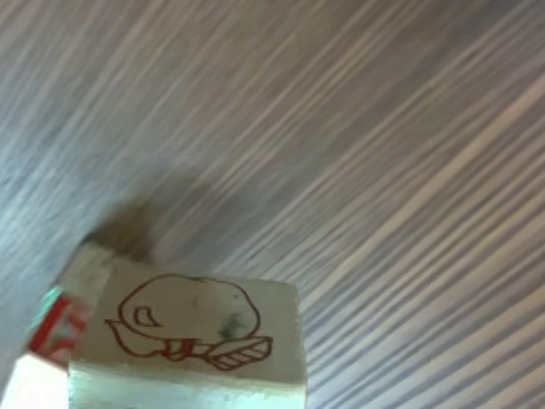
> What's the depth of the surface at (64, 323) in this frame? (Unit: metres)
Depth: 0.165 metres.
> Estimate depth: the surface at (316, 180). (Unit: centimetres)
19.2 centimetres.
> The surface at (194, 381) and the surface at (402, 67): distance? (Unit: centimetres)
About 12.4 centimetres.
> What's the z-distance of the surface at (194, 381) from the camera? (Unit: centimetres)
7.8 centimetres or so.
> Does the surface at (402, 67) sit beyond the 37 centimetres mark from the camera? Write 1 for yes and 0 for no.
0
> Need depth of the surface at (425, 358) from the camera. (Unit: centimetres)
Approximately 21.8 centimetres.
